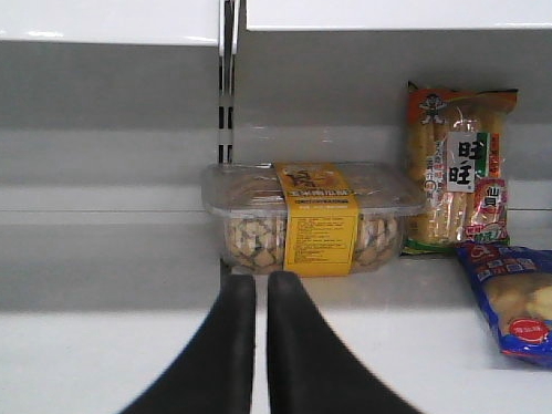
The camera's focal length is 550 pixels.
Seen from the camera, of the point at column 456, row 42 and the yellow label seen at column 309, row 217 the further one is the point at column 456, row 42.
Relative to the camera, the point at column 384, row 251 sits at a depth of 0.604 meters.
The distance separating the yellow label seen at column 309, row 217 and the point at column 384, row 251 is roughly 0.105 meters.
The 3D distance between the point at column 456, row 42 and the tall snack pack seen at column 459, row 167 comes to 0.151 meters.
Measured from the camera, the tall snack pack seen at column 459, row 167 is 0.648 meters away.
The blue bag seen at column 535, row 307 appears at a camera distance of 0.502 meters.
